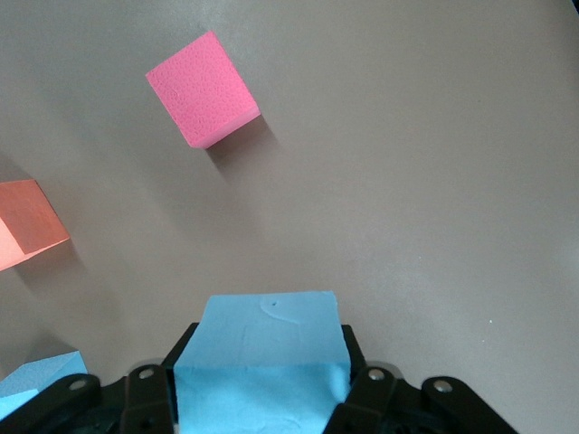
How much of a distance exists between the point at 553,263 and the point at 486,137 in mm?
145

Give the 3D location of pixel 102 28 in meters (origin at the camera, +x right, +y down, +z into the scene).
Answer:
(-0.164, -0.166, 0.300)

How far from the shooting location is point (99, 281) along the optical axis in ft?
1.112

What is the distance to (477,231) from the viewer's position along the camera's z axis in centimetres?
33.7

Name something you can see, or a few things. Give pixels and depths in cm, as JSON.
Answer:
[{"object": "light blue cube", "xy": [259, 357], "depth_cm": 11.9}]

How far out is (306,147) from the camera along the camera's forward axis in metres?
0.320

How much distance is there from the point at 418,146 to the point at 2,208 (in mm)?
351

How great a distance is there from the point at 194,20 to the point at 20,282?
0.297 m

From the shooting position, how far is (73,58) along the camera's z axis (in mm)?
304

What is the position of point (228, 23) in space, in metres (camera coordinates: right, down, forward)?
(-0.055, -0.171, 0.302)

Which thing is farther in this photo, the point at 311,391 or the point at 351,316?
the point at 351,316

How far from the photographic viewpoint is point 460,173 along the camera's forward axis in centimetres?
32.7

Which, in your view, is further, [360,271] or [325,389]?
[360,271]

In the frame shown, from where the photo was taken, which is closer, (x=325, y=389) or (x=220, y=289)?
(x=325, y=389)

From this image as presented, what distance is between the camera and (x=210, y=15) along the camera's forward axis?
300 millimetres

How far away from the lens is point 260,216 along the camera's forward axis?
1.084 feet

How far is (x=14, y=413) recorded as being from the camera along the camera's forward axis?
0.308 ft

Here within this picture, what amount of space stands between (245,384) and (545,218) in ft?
1.133
